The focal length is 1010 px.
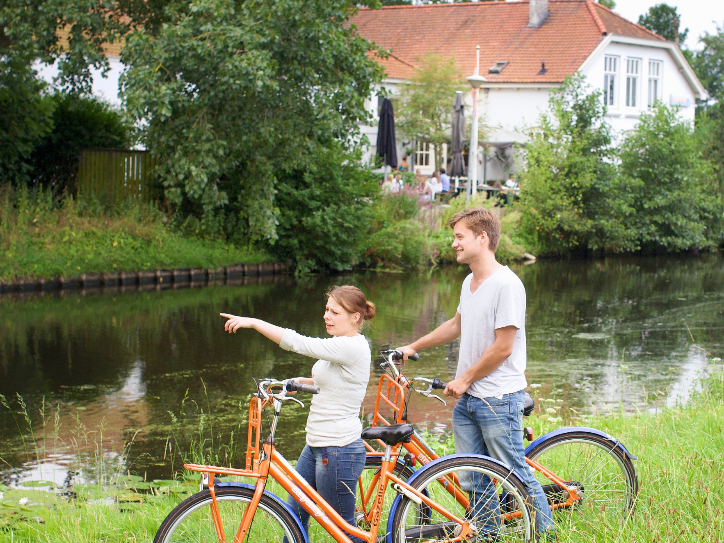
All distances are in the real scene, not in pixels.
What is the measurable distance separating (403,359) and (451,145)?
30460 millimetres

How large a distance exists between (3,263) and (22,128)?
4.44 m

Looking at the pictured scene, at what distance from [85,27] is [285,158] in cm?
461

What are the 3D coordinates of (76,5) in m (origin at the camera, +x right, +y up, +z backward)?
(-4.88, 4.57, -17.69)

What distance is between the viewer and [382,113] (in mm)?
29063

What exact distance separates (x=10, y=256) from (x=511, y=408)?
16093 mm

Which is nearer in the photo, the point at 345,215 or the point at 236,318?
the point at 236,318

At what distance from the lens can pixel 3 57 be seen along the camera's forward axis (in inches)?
845

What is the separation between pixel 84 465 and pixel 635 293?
16.2 meters

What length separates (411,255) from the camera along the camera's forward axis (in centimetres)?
2522

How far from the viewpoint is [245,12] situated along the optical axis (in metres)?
18.7

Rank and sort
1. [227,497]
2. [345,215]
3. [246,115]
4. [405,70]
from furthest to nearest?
[405,70]
[345,215]
[246,115]
[227,497]

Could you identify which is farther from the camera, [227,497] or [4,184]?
[4,184]

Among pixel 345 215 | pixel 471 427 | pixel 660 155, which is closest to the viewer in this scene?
pixel 471 427

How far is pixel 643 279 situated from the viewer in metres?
25.2

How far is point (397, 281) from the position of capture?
22818 millimetres

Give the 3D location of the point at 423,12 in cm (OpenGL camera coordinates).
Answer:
(280, 1167, -4562)

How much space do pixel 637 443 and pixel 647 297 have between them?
50.0 ft

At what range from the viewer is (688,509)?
487cm

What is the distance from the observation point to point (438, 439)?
29.3 feet

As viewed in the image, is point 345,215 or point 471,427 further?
point 345,215

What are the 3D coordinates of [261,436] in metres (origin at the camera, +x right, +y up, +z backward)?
(-0.91, -1.51, -9.33)

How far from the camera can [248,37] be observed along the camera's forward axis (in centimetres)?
1808
